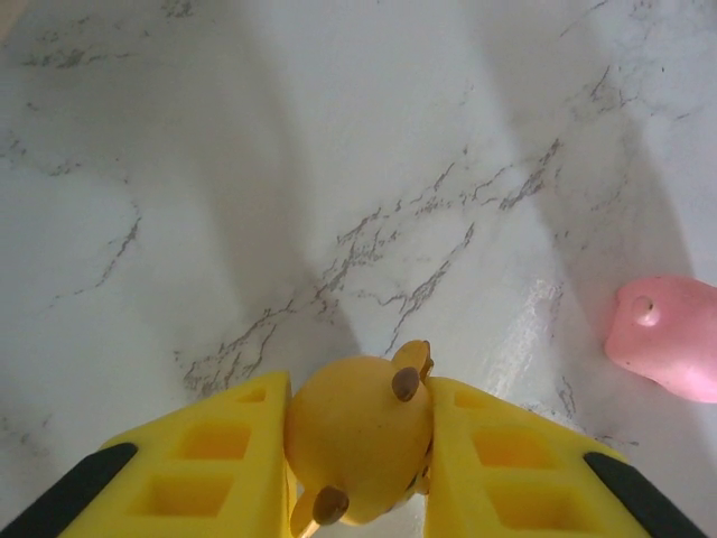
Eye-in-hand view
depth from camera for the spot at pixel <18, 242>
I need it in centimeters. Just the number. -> 10.2
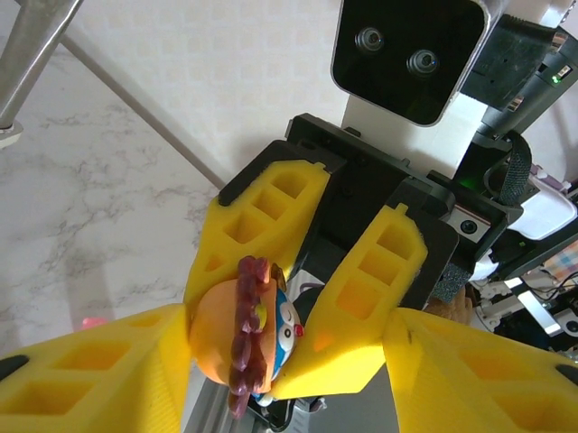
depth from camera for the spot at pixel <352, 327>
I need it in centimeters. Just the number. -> 9.2
